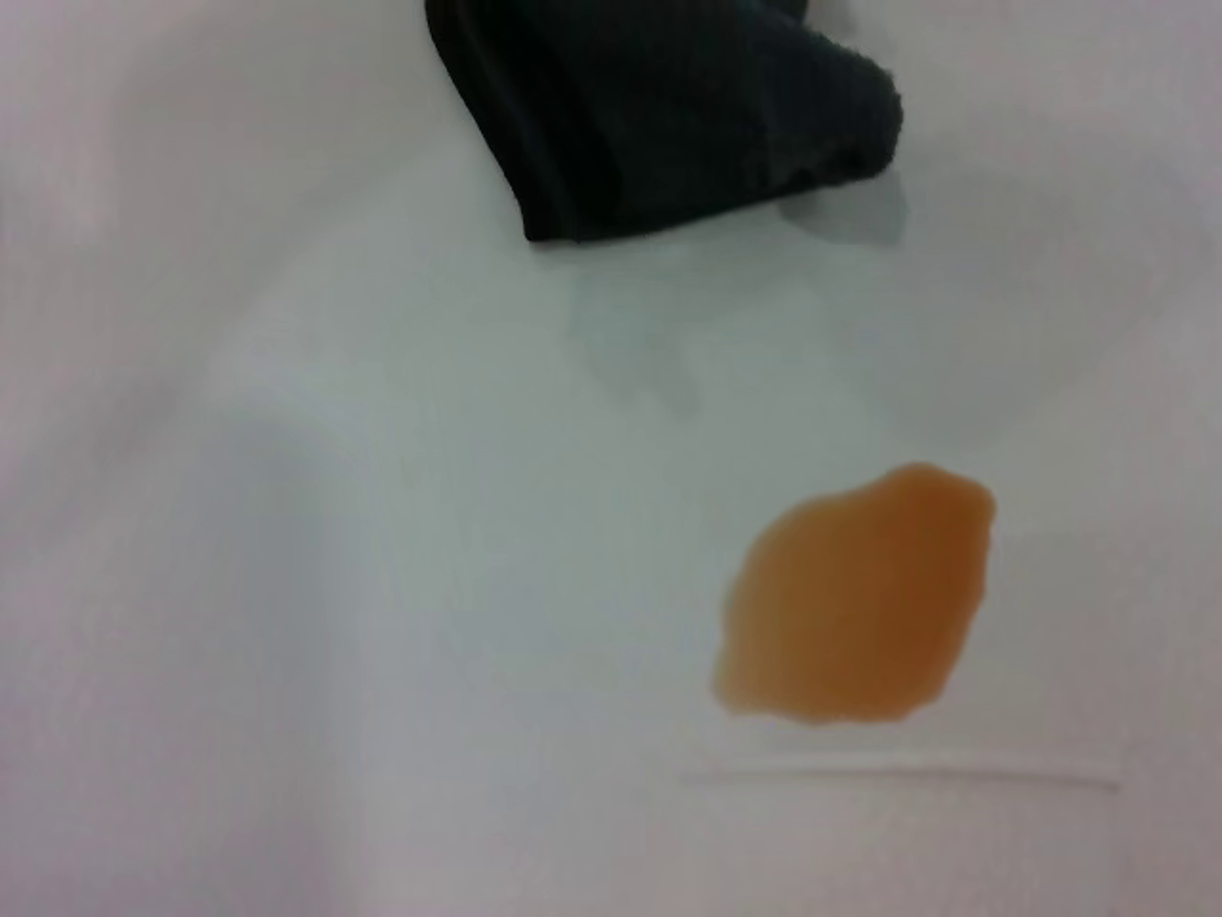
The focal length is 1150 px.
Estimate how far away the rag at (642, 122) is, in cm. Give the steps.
Real span ≈ 10.2 cm
Opposite edges: (476, 122), (902, 122)
Apparent span = 902 - 476 = 426 px
Distance = focal length * real span / apparent span = 1150 * 10.2 / 426 = 27.5 cm
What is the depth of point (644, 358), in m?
0.26
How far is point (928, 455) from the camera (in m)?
0.25
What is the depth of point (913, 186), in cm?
28.4
